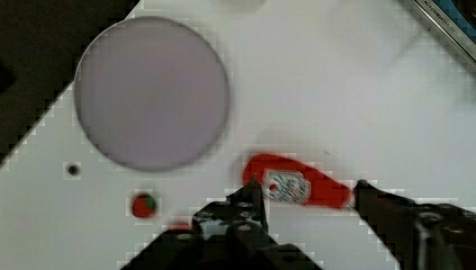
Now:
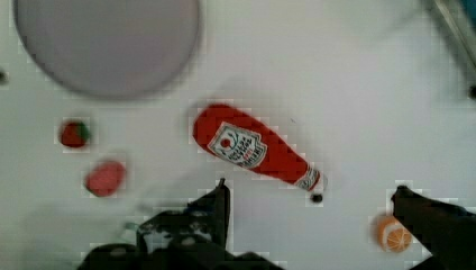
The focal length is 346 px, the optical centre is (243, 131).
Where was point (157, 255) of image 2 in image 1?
on the gripper
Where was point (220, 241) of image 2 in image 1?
on the gripper
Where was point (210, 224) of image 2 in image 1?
on the gripper
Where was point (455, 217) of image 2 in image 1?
on the gripper
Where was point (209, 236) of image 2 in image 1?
on the gripper
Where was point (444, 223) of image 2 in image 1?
on the gripper
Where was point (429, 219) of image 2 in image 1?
on the gripper
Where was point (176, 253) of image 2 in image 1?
on the gripper
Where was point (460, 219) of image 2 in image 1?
on the gripper
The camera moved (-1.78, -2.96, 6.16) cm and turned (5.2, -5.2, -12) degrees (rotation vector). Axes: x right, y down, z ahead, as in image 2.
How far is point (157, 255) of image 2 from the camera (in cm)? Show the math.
Match in image 1: it moves with the camera, so can't triangulate
Depth ~ 10.0 cm
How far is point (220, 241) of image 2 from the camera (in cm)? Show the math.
Match in image 1: it moves with the camera, so can't triangulate
Depth ~ 11.8 cm
